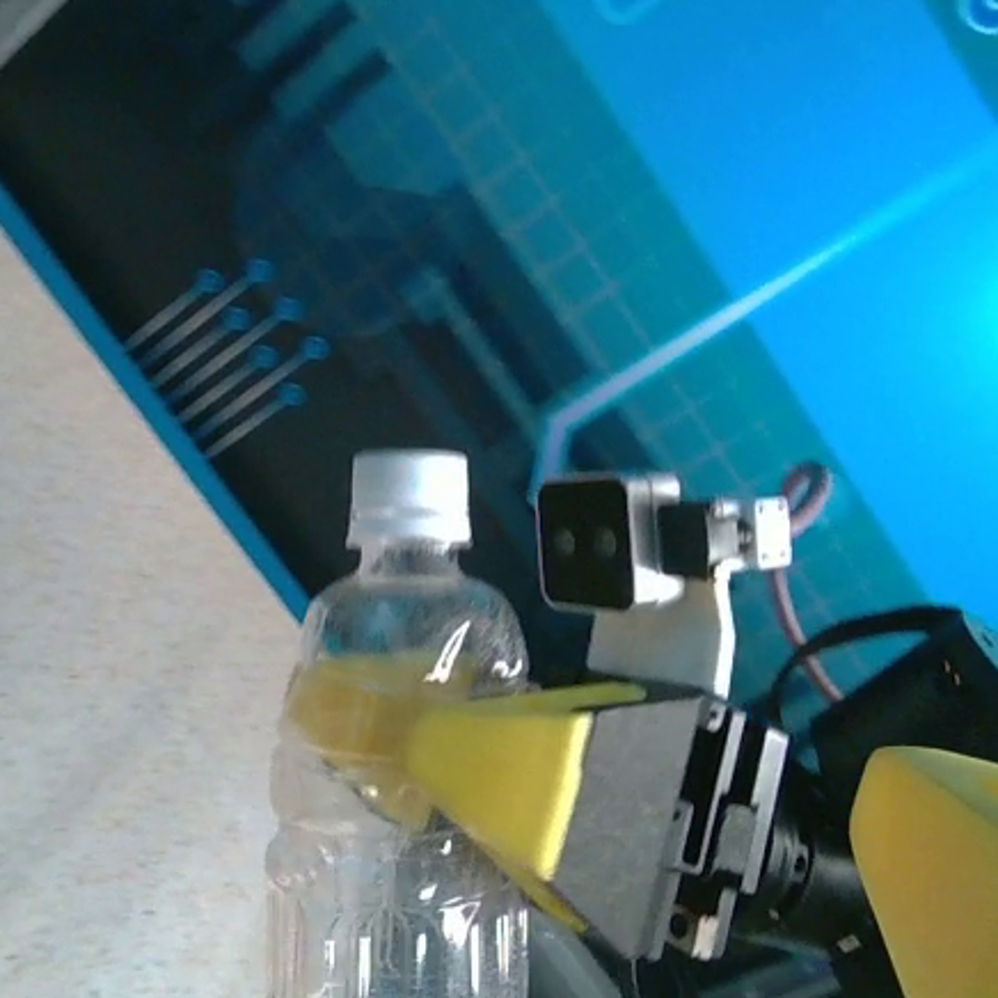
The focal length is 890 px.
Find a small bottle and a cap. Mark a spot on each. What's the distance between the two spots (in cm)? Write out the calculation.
Small bottle: pixel (394, 921), depth ≈ 20.1 cm
Cap: pixel (410, 493), depth ≈ 22.8 cm
Gap in the image plane ≈ 9.6 cm
Depth gap = 22.8 - 20.1 = 2.7 cm
Total distance = √(gap in the image plane² + depth gap²) = √(9.6² + 2.7²) = 10.0 cm
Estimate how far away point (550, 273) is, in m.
0.650
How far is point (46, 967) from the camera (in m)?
0.377
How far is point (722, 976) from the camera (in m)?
0.699
